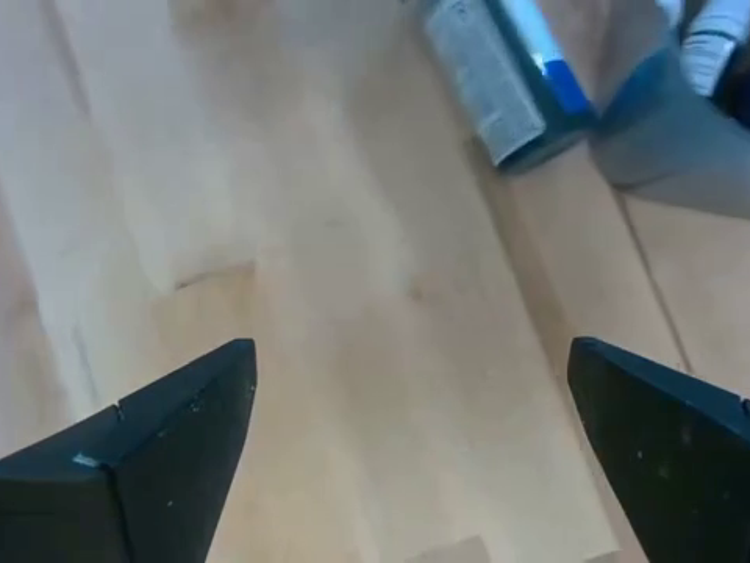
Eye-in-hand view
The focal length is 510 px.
(1) What is the vertical displacement of the bottle @ (x=721, y=25) from the gripper axis in the gripper's frame (metres)? Tell me briefly.
Solution: Just 0.076 meters up.
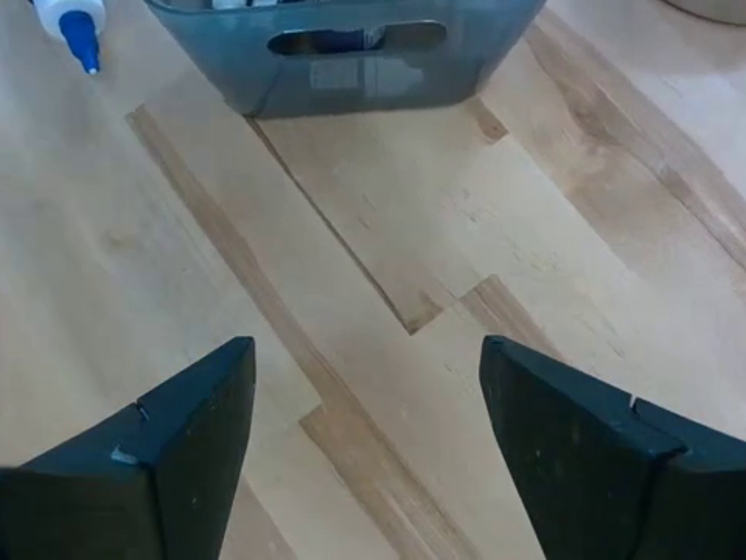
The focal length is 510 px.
(2) What is the vertical displacement of the bottle @ (x=70, y=24) from the gripper axis in the gripper's frame (metres)? Tell me briefly.
Solution: Just 0.083 meters up.
